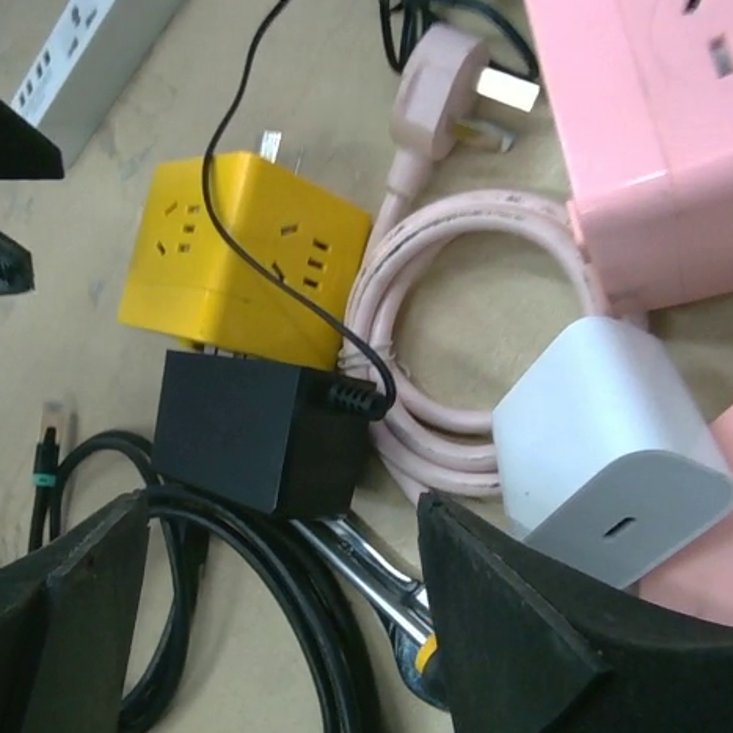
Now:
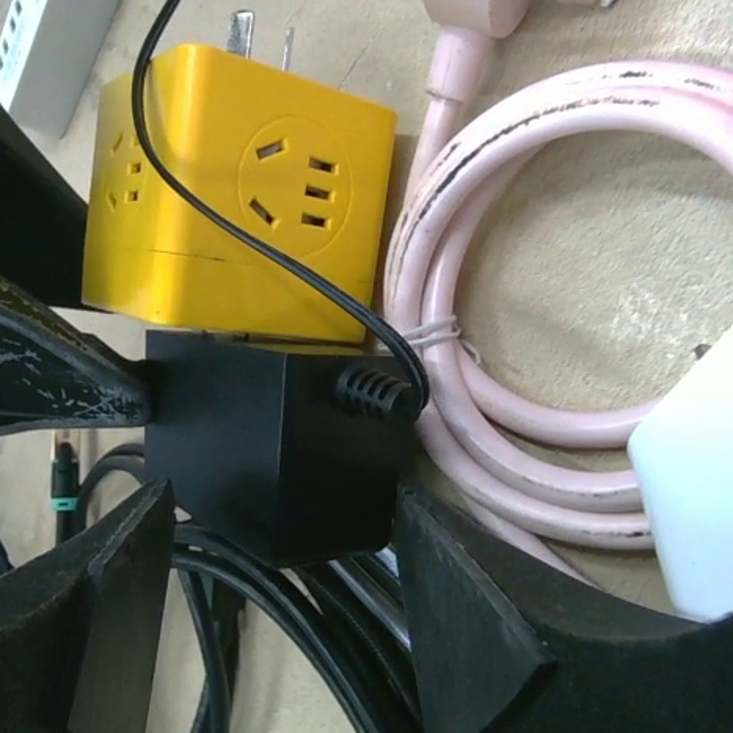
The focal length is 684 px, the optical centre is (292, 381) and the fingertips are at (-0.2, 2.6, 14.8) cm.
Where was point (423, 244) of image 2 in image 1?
[375, 290]
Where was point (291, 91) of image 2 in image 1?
[305, 193]
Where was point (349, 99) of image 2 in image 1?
[341, 202]
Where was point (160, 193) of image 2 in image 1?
[210, 249]
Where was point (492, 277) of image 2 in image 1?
[418, 319]
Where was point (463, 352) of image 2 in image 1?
[397, 368]
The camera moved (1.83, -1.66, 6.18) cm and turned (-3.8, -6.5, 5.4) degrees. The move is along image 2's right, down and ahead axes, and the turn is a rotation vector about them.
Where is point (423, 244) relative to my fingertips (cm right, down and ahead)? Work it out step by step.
Match in image 1: (375, 290)
Lens distortion: small
Corrected for the turn = (375, 290) rotated by (3.8, 6.5, -5.4) degrees = (445, 230)
Shift in x = 445 - 423 = 22 px
Pixels from centre = 445 - 292 = 153 px
Depth = (focal length × move right - pixels from centre × move ahead) / shift = (684 × 1.83 - 153 × 6.18) / 22 = (1251.72 - 945.54) / 22 = 306.18 / 22 = 13.9 cm
Right of the camera = (x - centre x) × depth / focal length = (423 - 292) × 13.9 / 684 = 2.7 cm
Down from the camera = (y - centre y) × depth / focal length = (244 - 381) × 13.9 / 684 = -2.8 cm
From the fingertips = (right, down, depth) - fingertips = (2.7, -2.8, 13.9) - (-0.2, 2.6, 14.8) = (2.9, -5.4, -0.9) cm
Between the fingers? no
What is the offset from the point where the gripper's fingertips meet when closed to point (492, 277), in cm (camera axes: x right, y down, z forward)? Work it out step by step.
Match in image 1: (418, 319)
Lens distortion: small
Corrected for the turn = (418, 319) rotated by (3.8, 6.5, -5.4) degrees = (493, 255)
Shift in y = 255 - 277 = -22 px
Pixels from centre = 255 - 381 = -126 px
Depth = (focal length × move down - pixels from centre × move ahead) / shift = (684 × (-1.66) - (-126) × 6.18) / (-22) = (-1135.44 - (-778.68)) / (-22) = -356.76 / (-22) = 16.2 cm
Right of the camera = (x - centre x) × depth / focal length = (492 - 292) × 16.2 / 684 = 4.7 cm
Down from the camera = (y - centre y) × depth / focal length = (277 - 381) × 16.2 / 684 = -2.5 cm
From the fingertips = (right, down, depth) - fingertips = (4.7, -2.5, 16.2) - (-0.2, 2.6, 14.8) = (4.9, -5.1, 1.4) cm
Between the fingers? no
